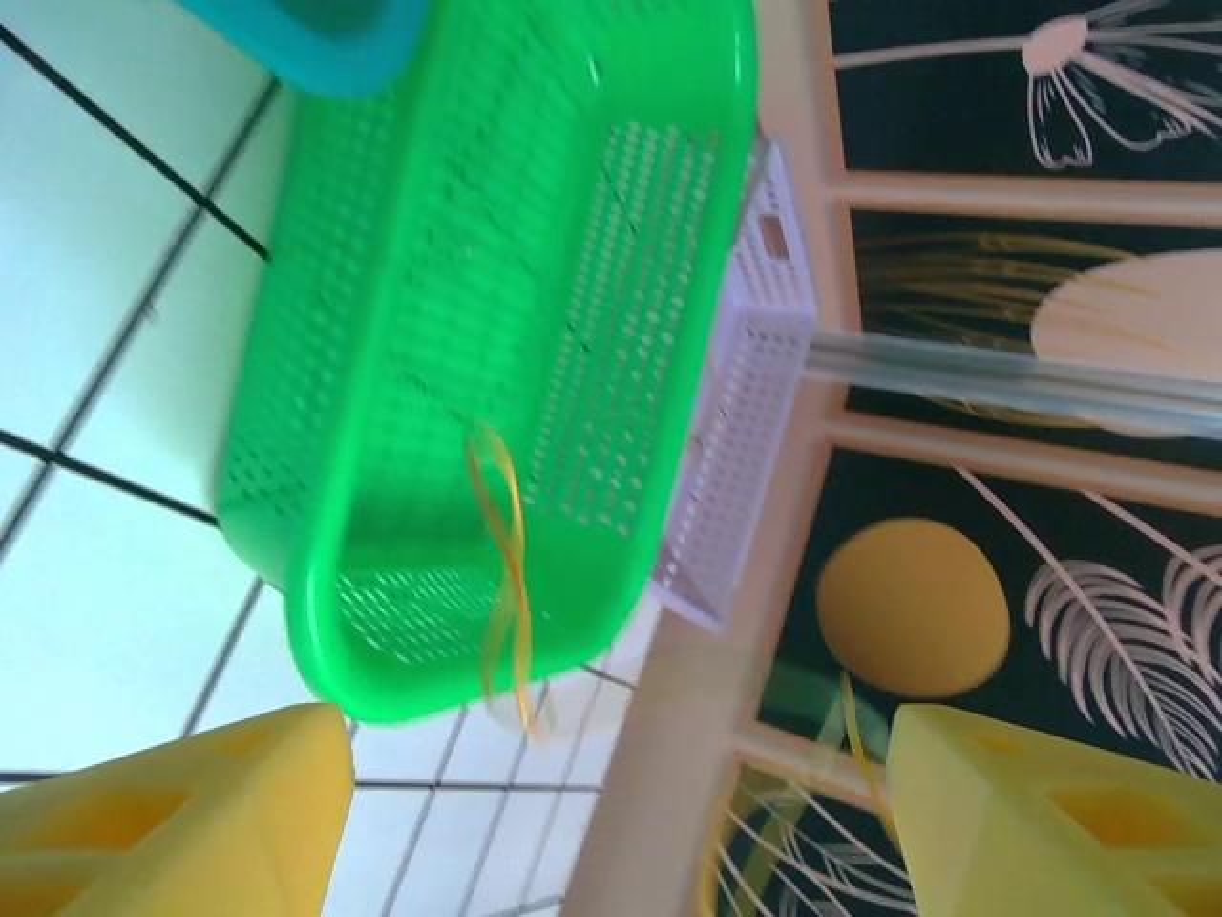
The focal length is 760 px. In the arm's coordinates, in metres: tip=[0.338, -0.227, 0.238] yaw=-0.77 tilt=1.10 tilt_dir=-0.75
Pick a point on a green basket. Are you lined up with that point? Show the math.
Green basket: at (503, 239)
Going straight down, the gripper lands: left of the image
Error right in the image ≈ 0.289 m
Error up in the image ≈ 0.005 m
Image right, in the arm's axes = (cos(yaw), sin(yaw)) = (cos(-0.77), sin(-0.77)) = (0.718, -0.696)
Image up, in the arm's axes = (-sin(yaw), cos(yaw)) = (0.696, 0.718)
Move = error right · image right + error up · image up = 0.289 · (0.718, -0.696) + 0.005 · (0.696, 0.718) = (0.211, -0.198) m
Target = tip + move = (0.338, -0.227) + (0.211, -0.198) = (0.549, -0.425) m
Length of the move = √(0.211² + (-0.198)²) = 0.289 m
Lined up (within 0.02 m)? 0.289 ≥ 0.02, so no
